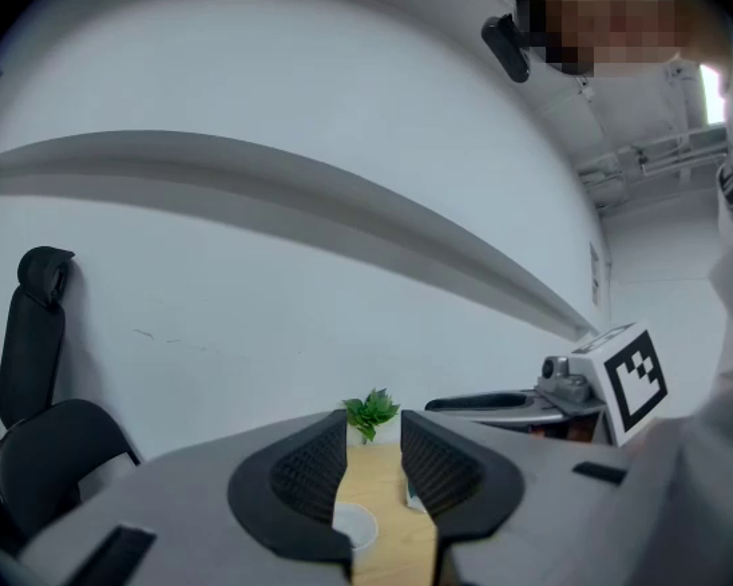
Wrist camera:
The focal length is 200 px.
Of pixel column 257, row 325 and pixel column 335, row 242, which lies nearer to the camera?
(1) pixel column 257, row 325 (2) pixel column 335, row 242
1

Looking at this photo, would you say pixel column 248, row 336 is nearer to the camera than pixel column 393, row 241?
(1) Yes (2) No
1

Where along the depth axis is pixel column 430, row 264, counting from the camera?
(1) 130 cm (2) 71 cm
2

